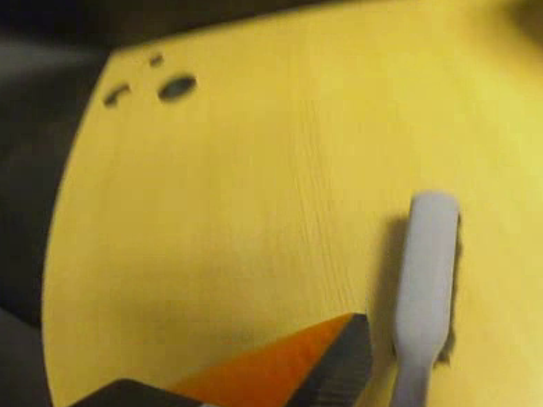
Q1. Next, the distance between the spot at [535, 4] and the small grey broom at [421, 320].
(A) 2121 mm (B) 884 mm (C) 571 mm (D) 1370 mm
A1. (C) 571 mm

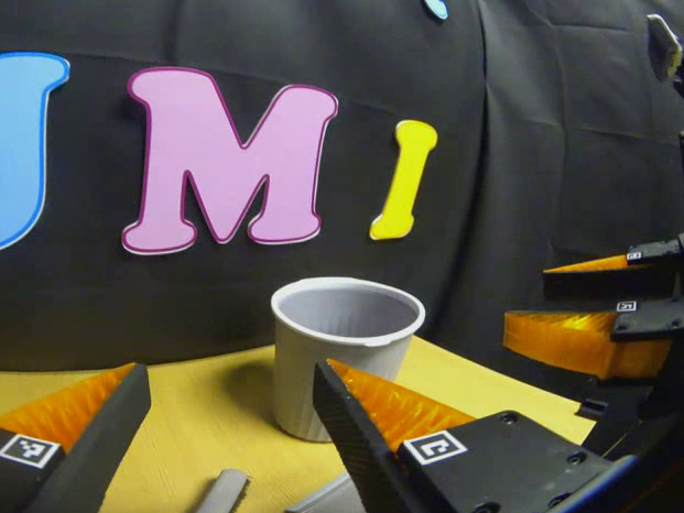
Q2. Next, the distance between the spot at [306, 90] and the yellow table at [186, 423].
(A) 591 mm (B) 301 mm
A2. (A) 591 mm

